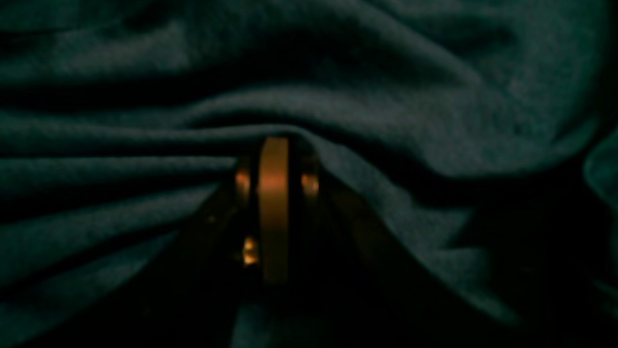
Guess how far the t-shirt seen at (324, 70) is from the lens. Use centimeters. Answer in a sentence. Seen from the camera, the t-shirt seen at (324, 70) lies at a depth of 10.5 cm.
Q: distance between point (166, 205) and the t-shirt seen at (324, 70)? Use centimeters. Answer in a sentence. The actual distance between point (166, 205) and the t-shirt seen at (324, 70) is close to 6.2 cm.
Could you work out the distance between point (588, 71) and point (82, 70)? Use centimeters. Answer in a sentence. The estimated distance from point (82, 70) to point (588, 71) is 15.5 cm.
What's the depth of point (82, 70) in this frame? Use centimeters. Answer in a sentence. The distance between the lens and point (82, 70) is 10.3 cm.
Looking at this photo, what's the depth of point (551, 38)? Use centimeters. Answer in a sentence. Point (551, 38) has a depth from the camera of 11.0 cm.
